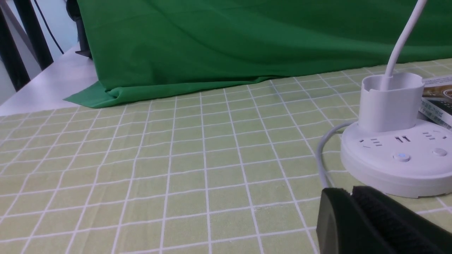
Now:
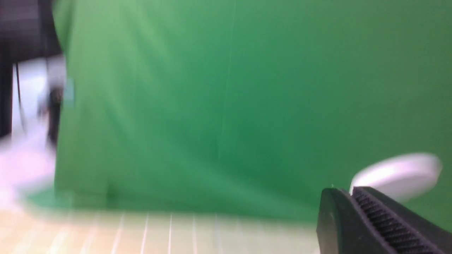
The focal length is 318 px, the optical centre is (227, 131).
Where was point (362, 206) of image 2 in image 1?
on the gripper
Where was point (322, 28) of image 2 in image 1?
out of view
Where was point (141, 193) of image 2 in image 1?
[186, 67]
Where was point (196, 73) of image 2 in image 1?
out of view
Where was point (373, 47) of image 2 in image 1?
out of view
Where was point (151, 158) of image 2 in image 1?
[184, 25]
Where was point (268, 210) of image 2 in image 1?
[325, 50]
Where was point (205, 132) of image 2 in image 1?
out of view
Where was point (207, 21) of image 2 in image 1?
out of view
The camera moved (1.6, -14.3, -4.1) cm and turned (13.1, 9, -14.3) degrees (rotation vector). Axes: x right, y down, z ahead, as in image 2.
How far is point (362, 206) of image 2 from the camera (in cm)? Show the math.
In image 1: it moves with the camera, so can't triangulate
Estimated depth ≈ 10.2 cm
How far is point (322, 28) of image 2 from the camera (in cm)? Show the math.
In image 1: out of view, so can't triangulate
Estimated depth ≈ 61.7 cm
